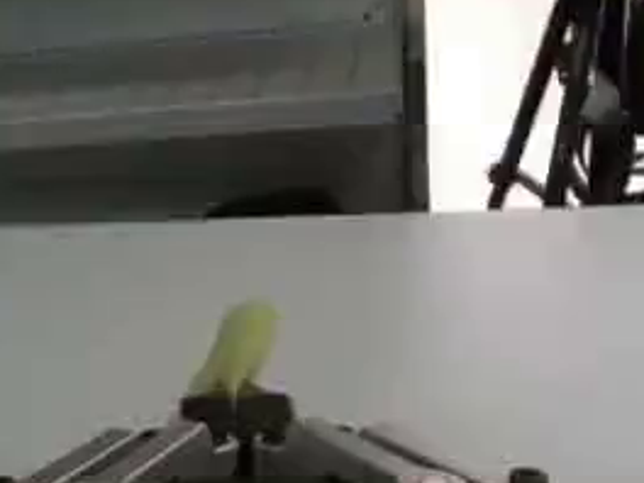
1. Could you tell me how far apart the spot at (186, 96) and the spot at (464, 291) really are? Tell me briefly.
About 68.3cm, straight-line.
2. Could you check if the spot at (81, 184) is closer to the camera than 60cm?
no
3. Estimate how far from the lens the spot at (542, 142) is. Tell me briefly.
Somewhere near 131.4cm.
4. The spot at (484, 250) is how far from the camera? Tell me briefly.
Close to 44.1cm.
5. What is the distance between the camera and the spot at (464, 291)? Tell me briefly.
40.5cm from the camera.
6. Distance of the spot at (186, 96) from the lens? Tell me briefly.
Depth: 100.9cm.
